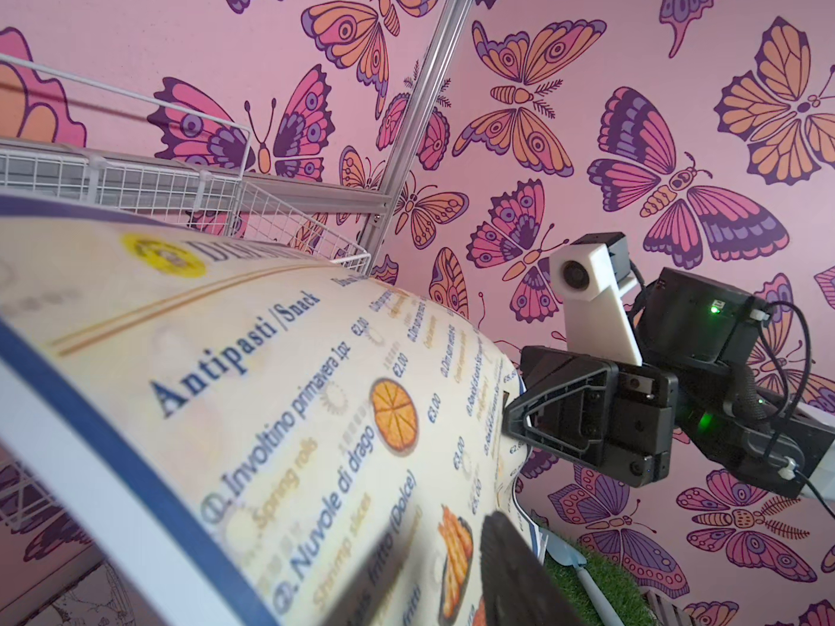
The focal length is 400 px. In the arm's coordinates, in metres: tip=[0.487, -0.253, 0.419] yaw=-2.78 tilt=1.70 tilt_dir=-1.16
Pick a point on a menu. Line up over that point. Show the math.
Menu: at (296, 400)
Going straight down, the gripper lands at: (394, 532)
Gap right in the picture: about -0.031 m
Gap up in the picture: about 0.000 m
Picture right, in the arm's axes = (cos(yaw), sin(yaw)) = (cos(-2.78), sin(-2.78)) = (-0.935, -0.354)
Picture up, in the arm's axes = (-sin(yaw), cos(yaw)) = (0.354, -0.935)
Move = gap right * picture right + gap up * picture up = -0.031 * (-0.935, -0.354) + 0.000 * (0.354, -0.935) = (0.029, 0.011) m
Target = tip + move = (0.487, -0.253) + (0.029, 0.011) = (0.516, -0.242) m
Distance to move = sqrt(0.029^2 + 0.011^2) = 0.031 m
Lined up to begin with (within 0.02 m)? 0.031 >= 0.02, so no
